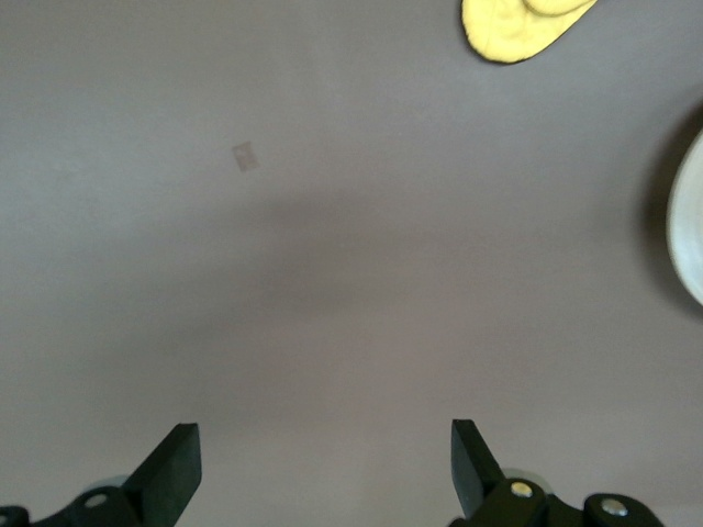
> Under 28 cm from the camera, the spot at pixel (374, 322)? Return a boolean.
False
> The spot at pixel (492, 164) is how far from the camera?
47.2 cm.
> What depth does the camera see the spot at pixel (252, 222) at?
50.9 cm.
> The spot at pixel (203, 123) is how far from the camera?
48.0 cm.
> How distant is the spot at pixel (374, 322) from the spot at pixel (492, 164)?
23.4 cm.
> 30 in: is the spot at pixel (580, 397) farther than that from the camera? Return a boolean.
False
